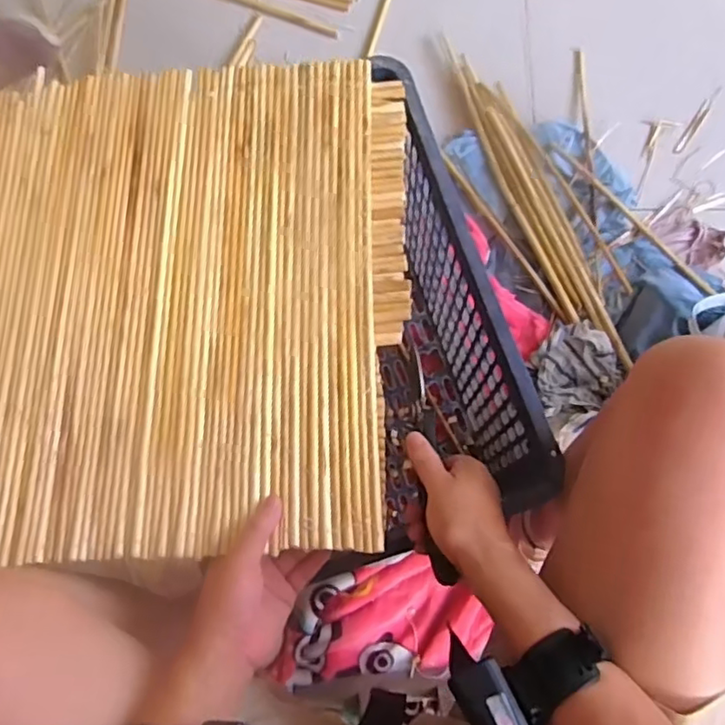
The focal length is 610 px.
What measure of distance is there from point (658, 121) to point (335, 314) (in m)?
0.751

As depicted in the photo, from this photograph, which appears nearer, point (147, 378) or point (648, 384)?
point (648, 384)

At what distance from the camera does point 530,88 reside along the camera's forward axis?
39.97 inches

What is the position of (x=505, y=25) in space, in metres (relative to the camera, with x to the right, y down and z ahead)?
(0.242, -0.558, 1.061)

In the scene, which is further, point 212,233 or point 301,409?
point 212,233

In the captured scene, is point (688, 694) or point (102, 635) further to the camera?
point (102, 635)

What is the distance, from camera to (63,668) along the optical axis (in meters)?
0.402

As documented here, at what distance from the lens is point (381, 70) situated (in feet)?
2.169

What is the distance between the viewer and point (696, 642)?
36.5 centimetres

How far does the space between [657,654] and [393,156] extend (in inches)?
18.92

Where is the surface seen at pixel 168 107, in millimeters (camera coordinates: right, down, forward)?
(-194, -254, 646)

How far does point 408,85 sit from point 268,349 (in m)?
0.326

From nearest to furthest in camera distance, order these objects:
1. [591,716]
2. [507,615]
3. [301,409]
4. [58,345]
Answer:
[591,716] < [507,615] < [301,409] < [58,345]

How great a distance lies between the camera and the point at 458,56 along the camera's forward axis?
3.409 feet

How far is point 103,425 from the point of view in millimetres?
529

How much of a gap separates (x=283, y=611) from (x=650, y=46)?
105.7cm

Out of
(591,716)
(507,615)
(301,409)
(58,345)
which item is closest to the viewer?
(591,716)

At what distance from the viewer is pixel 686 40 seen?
104.4 cm

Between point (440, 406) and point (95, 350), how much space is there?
0.447 meters

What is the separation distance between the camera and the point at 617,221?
91.4 cm

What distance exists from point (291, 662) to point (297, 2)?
1013 millimetres

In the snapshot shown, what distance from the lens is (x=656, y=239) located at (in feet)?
2.973

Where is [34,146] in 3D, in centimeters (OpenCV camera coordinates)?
(-32.8, -21.3, 64.5)
